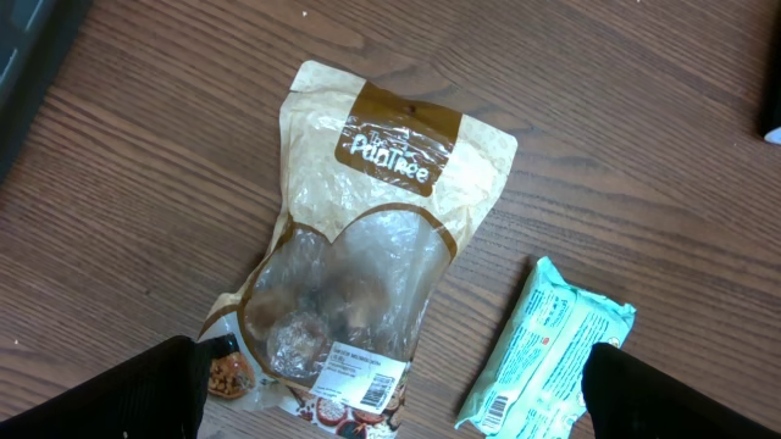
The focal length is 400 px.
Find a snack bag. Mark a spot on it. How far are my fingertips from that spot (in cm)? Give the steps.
Where the fingertips would meet: at (388, 360), depth ≈ 9.5 cm
Snack bag: at (397, 165), depth ≈ 25.3 cm
Ahead = object depth − fingertip depth = 25.3 − 9.5 = 15.8 cm
Right of the fingertips ≈ 0.4 cm
Down from the fingertips ≈ -6.9 cm
Distance = √(ahead² + right² + down²) = √(15.8² + 0.4² + (-6.9)²) = 17.2 cm
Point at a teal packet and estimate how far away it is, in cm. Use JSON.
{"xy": [525, 404], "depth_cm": 26.3}
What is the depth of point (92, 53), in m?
0.256
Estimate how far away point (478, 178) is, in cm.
26.4
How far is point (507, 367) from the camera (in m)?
0.259
